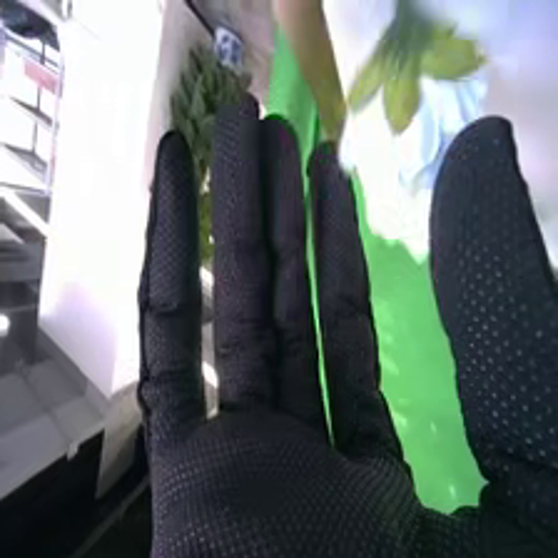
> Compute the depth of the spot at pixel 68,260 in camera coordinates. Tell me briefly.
It's about 285 centimeters away.
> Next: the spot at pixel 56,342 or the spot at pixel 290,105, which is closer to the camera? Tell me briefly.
The spot at pixel 290,105 is nearer.
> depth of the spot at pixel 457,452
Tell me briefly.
I'd say 102 centimeters.
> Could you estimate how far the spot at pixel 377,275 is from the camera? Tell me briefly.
119 centimeters, roughly.
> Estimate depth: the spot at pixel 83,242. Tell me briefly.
Roughly 279 centimeters.
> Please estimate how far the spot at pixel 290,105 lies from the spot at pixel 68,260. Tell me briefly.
276 centimeters or so.
